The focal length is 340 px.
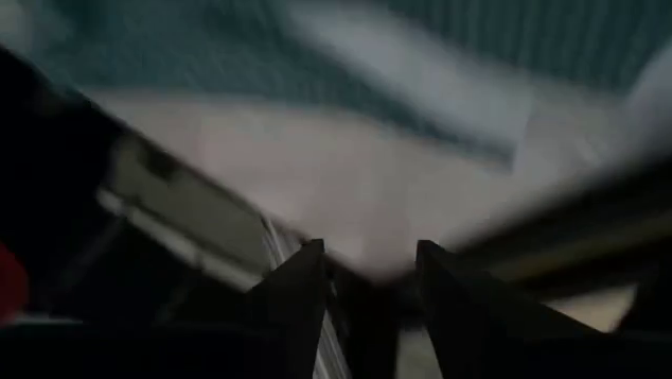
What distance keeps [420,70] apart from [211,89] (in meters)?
0.109

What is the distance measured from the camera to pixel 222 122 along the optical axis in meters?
0.198

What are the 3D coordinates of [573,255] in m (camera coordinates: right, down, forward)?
(0.132, 0.036, 0.188)

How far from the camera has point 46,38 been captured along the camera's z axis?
18.6cm

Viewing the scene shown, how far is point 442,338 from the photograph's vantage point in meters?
0.083

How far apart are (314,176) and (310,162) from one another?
1.1cm

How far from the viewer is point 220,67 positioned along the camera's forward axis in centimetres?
17.3

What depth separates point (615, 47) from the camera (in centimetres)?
12.6

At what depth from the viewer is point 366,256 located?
0.259m

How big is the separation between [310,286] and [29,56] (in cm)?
23.4

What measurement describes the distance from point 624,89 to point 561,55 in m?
0.031

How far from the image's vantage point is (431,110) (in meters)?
0.163

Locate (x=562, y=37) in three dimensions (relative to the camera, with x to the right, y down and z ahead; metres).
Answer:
(0.085, -0.057, 0.128)

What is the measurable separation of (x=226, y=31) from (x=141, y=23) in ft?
0.149

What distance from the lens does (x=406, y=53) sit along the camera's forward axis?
0.146 meters

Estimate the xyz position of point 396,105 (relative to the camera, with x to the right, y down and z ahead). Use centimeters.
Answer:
(2.9, -4.0, 16.5)

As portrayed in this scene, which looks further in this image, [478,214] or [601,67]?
[478,214]

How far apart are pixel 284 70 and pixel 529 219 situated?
0.515 ft

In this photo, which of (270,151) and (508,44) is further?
(270,151)

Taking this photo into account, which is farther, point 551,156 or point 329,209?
point 329,209

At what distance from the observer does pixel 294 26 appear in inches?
5.89
